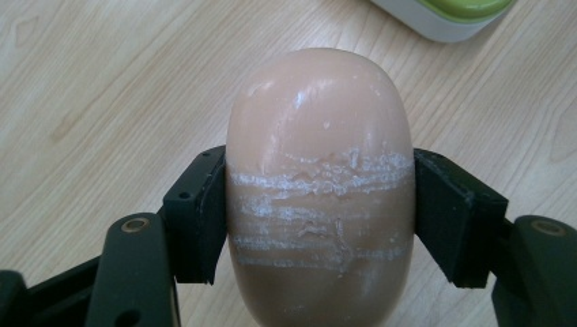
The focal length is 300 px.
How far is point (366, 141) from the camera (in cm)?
7.2
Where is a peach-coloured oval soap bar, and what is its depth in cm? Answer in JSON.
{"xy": [321, 168], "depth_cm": 7.1}
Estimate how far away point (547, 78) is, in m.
0.155
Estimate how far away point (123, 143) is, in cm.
16.9
